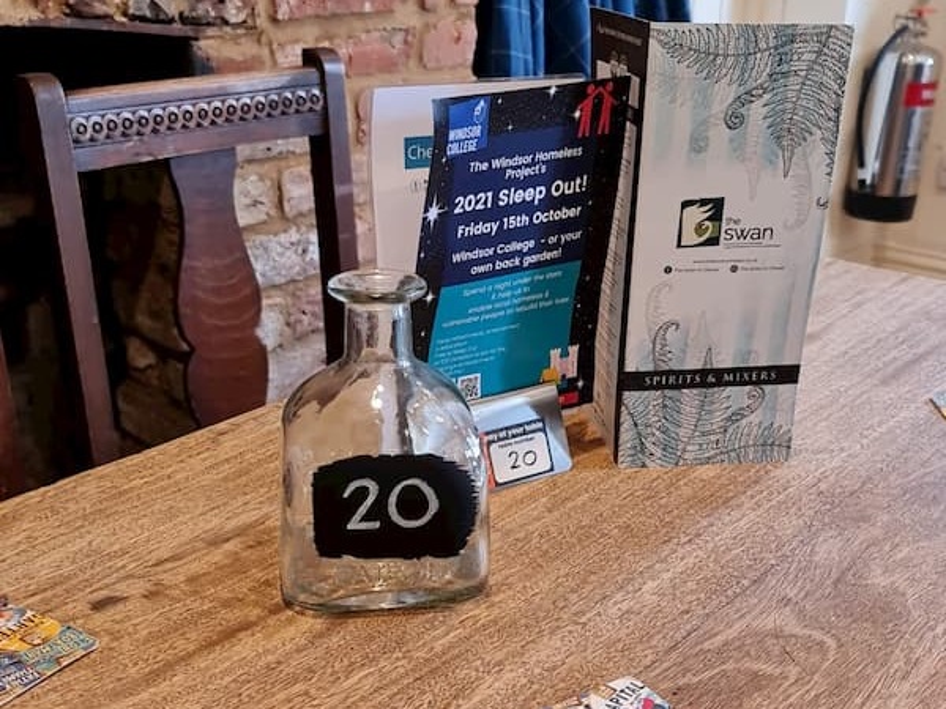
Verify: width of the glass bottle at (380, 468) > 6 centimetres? Yes
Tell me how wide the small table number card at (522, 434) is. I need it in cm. About 5.4 centimetres across.
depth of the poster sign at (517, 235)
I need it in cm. Around 99.8 centimetres.
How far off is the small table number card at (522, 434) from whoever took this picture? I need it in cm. I'd estimate 104.0 centimetres.
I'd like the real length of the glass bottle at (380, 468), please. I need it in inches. Maybe 7.0 inches.
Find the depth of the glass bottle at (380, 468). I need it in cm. I'd say 88.9 centimetres.
